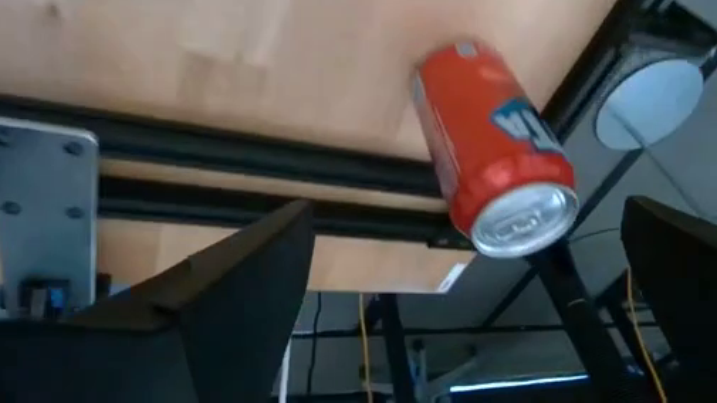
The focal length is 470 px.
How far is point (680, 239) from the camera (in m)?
0.09
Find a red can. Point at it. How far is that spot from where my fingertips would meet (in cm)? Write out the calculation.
Where the fingertips would meet: pixel (464, 227), depth ≈ 10.9 cm
Red can: pixel (503, 168), depth ≈ 22.9 cm
Forward = object depth − fingertip depth = 22.9 − 10.9 = 12.0 cm
Right of the fingertips ≈ 3.1 cm
Down from the fingertips ≈ -0.9 cm
Total distance = √(forward² + right² + down²) = √(12.0² + 3.1² + (-0.9)²) = 12.4 cm
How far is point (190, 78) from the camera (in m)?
0.29
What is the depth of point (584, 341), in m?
1.92
